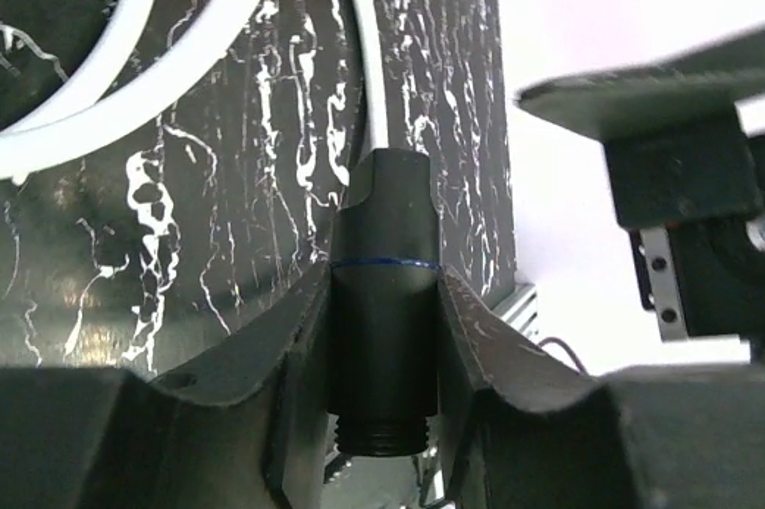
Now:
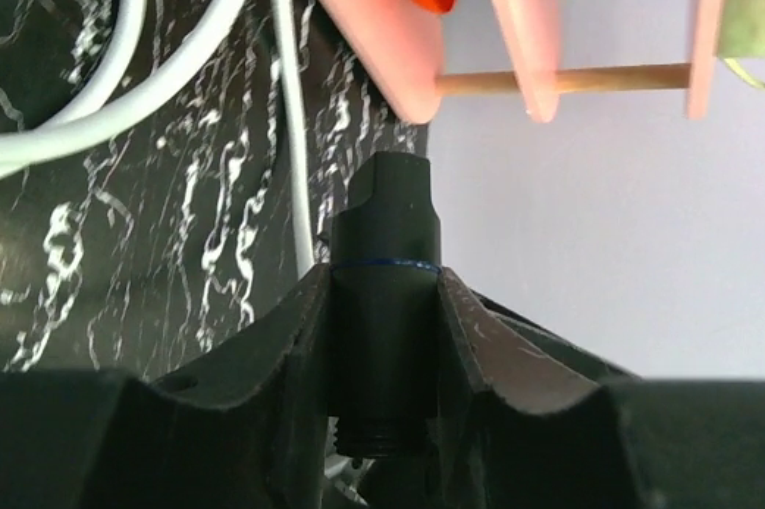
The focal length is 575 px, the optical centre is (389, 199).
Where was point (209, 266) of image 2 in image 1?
[306, 182]
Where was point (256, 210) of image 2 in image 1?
[339, 108]
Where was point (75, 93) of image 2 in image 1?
[107, 16]
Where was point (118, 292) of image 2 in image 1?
[220, 235]
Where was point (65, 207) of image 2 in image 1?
[139, 155]
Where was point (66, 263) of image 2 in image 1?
[158, 217]
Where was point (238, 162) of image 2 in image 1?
[309, 55]
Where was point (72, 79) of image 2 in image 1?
out of view
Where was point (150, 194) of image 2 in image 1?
[225, 117]
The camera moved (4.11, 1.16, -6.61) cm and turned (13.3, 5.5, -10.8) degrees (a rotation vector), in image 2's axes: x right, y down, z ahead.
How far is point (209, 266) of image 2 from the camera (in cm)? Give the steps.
Match in image 1: (306, 182)
Lens distortion: small
With the camera's turn undone = (306, 182) rotated by (-13.3, -5.5, 10.8) degrees = (239, 296)
Disparity in x = 239 - 209 = 30 px
Pixels from centre = 239 - 389 = -150 px
Depth = (focal length × move right - pixels from centre × move ahead) / disparity = (575 × 4.11 - (-150) × (-6.61)) / 30 = (2363.25 - 991.5) / 30 = 1371.75 / 30 = 45.7 cm
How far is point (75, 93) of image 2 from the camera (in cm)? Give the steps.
Match in image 1: (107, 16)
Lens distortion: small
With the camera's turn undone = (107, 16) rotated by (-13.3, -5.5, 10.8) degrees = (81, 96)
Disparity in x = 81 - 75 = 6 px, too small to triangulate
Depth by eye ≈ 34.1 cm
